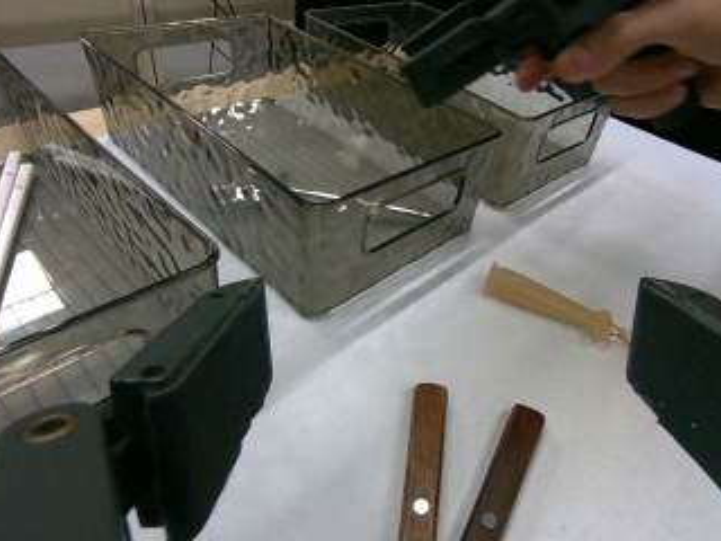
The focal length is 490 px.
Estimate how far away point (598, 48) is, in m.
0.218
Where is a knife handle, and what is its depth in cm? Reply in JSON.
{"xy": [496, 499], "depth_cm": 19.9}
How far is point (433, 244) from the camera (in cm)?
32.5
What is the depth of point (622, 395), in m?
0.262
